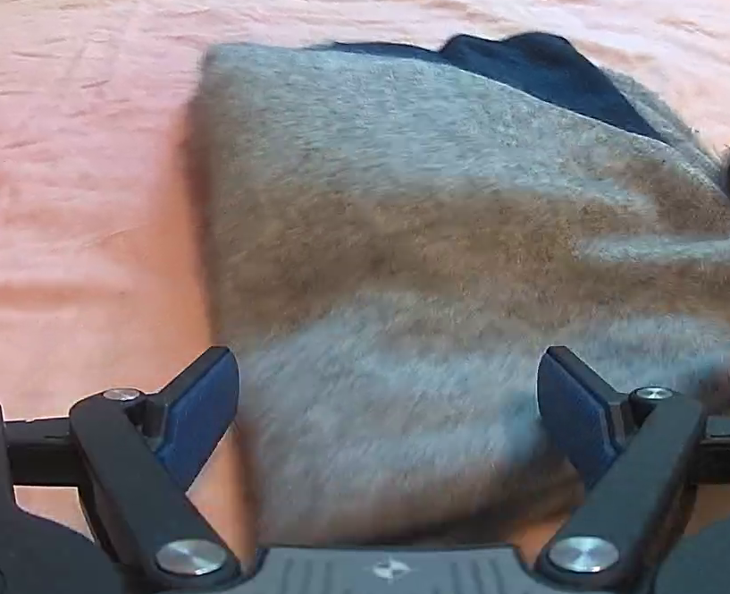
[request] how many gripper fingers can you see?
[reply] Two
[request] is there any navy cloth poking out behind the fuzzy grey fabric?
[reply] Yes, along its top edge
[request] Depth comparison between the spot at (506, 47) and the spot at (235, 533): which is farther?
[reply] The spot at (506, 47)
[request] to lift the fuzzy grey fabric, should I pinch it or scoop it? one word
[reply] Pinch
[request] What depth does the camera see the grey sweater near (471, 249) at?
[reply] 0.189 m
